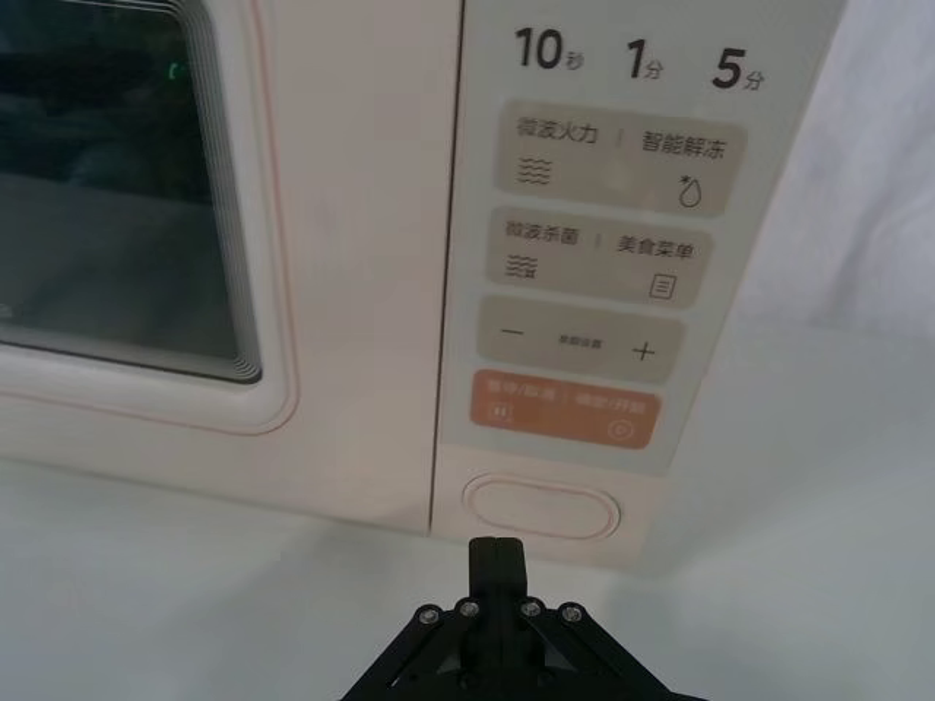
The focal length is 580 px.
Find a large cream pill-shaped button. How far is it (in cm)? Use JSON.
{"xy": [520, 504], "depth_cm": 20.9}
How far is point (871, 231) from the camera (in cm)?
46.1
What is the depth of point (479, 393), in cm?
18.4
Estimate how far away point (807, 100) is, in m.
0.13
